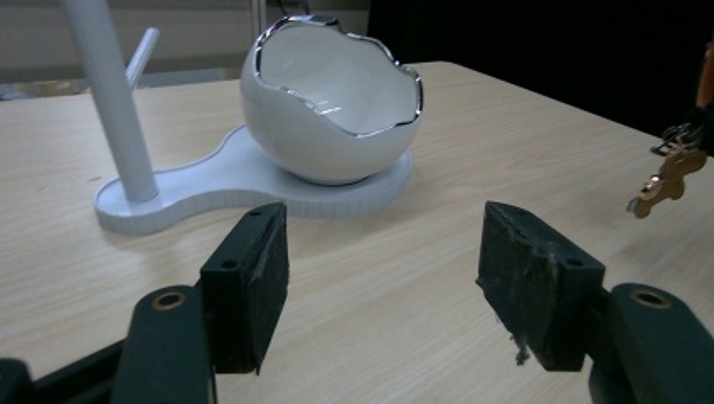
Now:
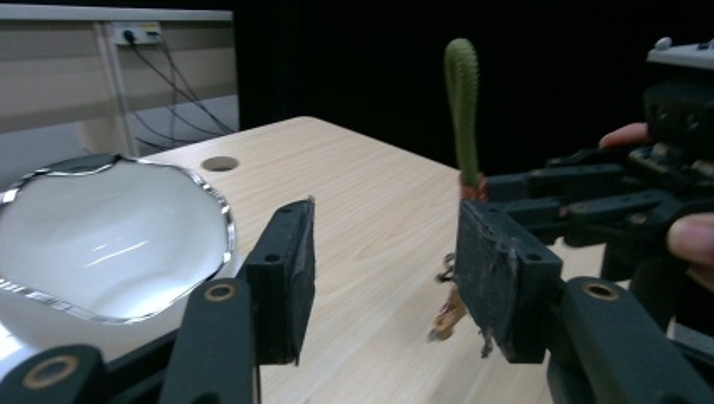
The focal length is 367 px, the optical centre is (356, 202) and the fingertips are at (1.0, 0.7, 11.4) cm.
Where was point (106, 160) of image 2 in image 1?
[330, 20]
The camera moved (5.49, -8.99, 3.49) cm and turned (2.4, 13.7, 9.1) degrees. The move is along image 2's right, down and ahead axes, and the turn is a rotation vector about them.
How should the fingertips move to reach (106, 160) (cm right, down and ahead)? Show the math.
In image 1: (330, 20)
Lens distortion: small
With the camera's turn undone = (330, 20) rotated by (-2.4, -13.7, -9.1) degrees = (211, 43)
Parallax in y = 43 - 160 = -117 px
Pixels from centre = 43 - 202 = -159 px
Depth = (focal length * move down - pixels from centre * move ahead) / parallax = (367 * (-8.99) - (-159) * 3.49) / (-117) = (-3299.33 - (-554.91)) / (-117) = -2744.42 / (-117) = 23.5 cm
Right of the camera: about -16.2 cm
Down from the camera: about -2.7 cm
From the fingertips = (right, down, depth) - fingertips = (-16.2, -2.7, 23.5) - (1.0, 0.7, 11.4) = (-17.2, -3.4, 12.1) cm
Between the fingers? no
